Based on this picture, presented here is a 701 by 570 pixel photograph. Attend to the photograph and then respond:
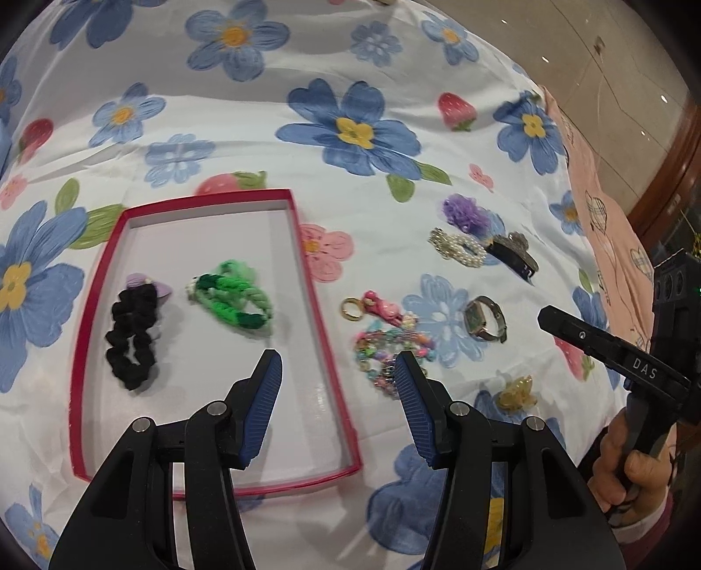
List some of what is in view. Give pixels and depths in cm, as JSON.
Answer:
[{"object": "black scrunchie", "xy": [132, 333], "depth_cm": 17.0}, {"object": "tray", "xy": [299, 322], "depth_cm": 22.9}]

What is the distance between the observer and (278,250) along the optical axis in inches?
10.71

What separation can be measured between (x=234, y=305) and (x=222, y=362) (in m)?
0.050

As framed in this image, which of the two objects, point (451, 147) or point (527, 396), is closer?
point (527, 396)

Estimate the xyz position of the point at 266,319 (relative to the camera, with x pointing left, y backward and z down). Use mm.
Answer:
(55, -201, 24)

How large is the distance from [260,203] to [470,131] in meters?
0.557

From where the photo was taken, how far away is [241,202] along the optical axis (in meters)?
0.288

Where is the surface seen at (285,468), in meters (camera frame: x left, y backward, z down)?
(0.037, -0.155, 0.124)

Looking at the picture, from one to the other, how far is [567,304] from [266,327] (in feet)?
1.625

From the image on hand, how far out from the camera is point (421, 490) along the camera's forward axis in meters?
0.140

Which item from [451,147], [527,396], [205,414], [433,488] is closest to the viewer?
[205,414]

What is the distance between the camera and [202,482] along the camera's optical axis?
0.047 meters

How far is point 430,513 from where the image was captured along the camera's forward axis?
0.137 meters

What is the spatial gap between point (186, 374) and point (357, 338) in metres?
0.148

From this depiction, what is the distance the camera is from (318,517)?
0.121 meters

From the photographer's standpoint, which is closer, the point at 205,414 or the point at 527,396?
the point at 205,414

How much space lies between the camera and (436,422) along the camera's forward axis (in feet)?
0.229

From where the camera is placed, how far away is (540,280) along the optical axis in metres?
0.369
